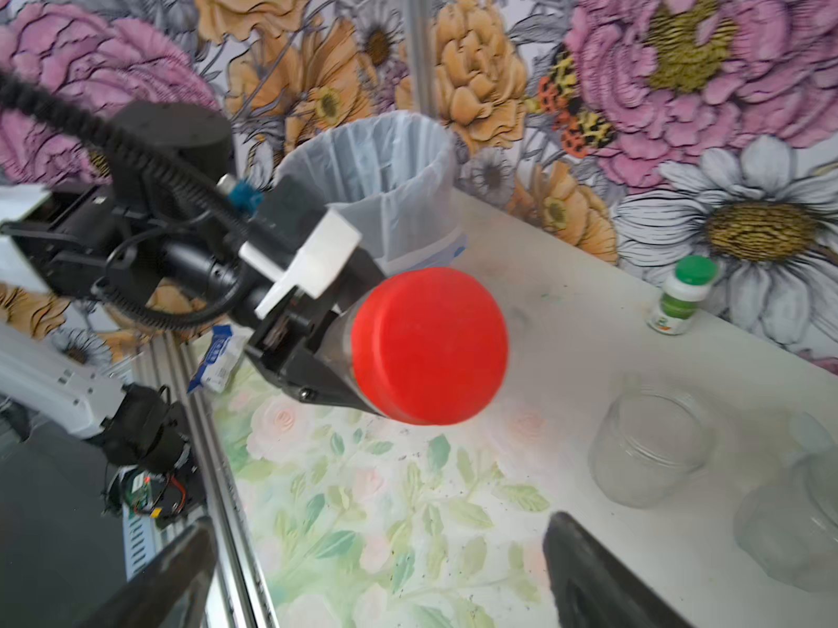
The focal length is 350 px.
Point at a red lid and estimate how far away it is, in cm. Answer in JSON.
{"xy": [430, 343], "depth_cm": 14.0}
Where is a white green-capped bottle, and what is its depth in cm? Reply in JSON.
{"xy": [688, 284], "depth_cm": 44.9}
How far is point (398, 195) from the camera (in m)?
0.374
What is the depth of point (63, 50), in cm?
48.5
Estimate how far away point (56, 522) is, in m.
0.540
